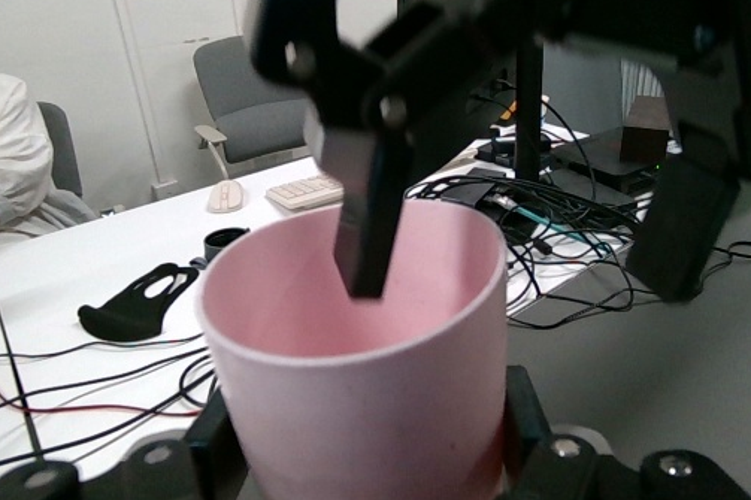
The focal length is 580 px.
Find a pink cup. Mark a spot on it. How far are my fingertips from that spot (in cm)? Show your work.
Where the fingertips would meet: pixel (380, 417), depth ≈ 16.4 cm
Pink cup: pixel (368, 405), depth ≈ 9.8 cm
Ahead = object depth - fingertip depth = 9.8 - 16.4 = -6.6 cm
Right of the fingertips ≈ 0.2 cm
Down from the fingertips ≈ -2.7 cm
Straight-line distance = √(ahead² + right² + down²) = √((-6.6)² + 0.2² + (-2.7)²) = 7.1 cm
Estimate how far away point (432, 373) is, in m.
0.10
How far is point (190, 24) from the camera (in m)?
2.08
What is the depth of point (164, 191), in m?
2.21
